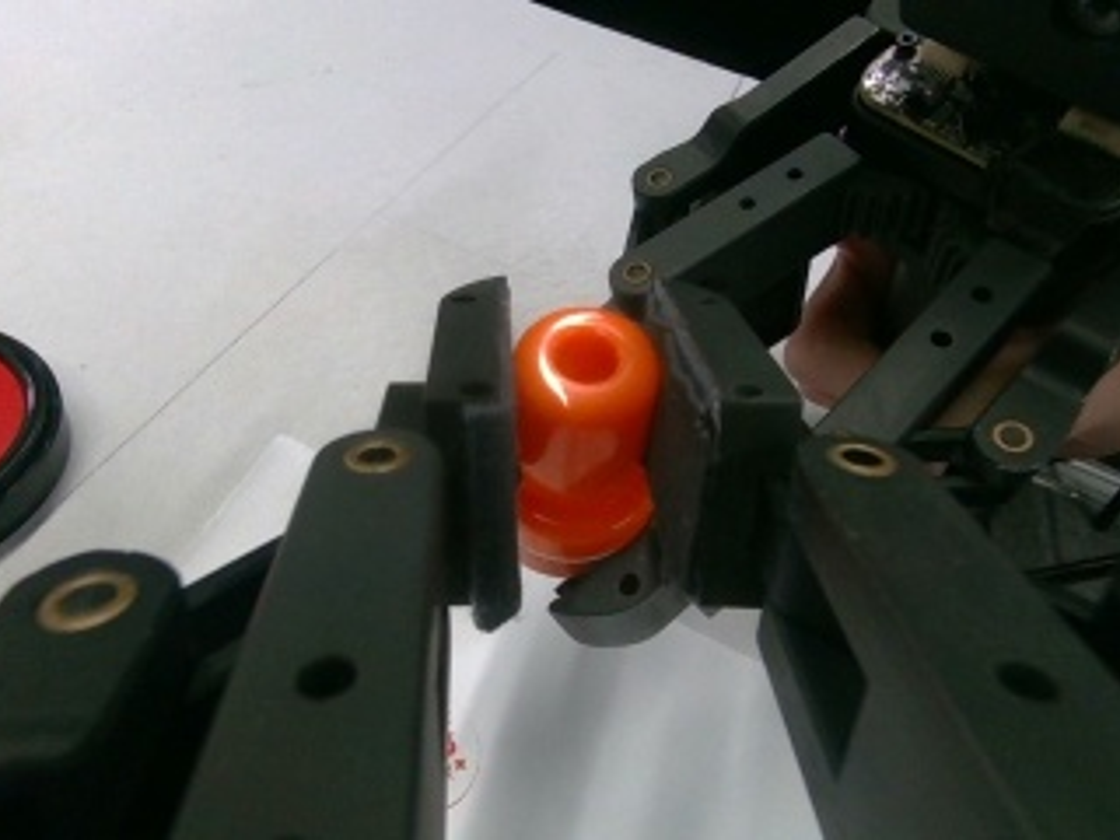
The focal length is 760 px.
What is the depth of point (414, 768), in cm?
4.5
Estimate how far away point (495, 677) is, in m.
0.161
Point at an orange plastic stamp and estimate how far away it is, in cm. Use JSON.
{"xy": [582, 435], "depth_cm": 9.5}
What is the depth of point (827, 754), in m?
0.069
